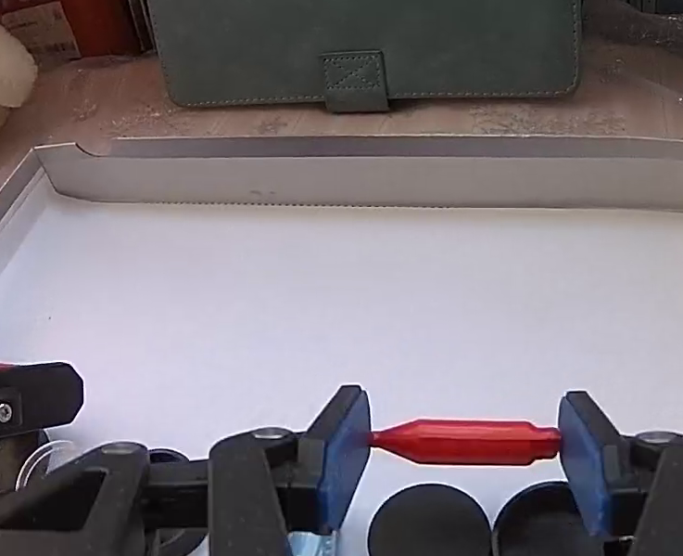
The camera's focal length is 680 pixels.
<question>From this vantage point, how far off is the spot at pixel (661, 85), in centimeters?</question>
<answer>I'd say 28.8 centimeters.</answer>
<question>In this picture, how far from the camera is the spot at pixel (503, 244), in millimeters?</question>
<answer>The spot at pixel (503, 244) sits about 245 millimeters away.</answer>
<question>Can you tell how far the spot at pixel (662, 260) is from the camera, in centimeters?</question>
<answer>Around 22.3 centimeters.</answer>
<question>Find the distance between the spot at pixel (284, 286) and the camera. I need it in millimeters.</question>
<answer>Roughly 255 millimeters.</answer>
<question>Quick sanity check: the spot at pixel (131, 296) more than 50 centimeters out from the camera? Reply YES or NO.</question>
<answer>NO</answer>
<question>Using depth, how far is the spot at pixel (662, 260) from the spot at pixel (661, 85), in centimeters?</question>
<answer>~11.2 centimeters</answer>
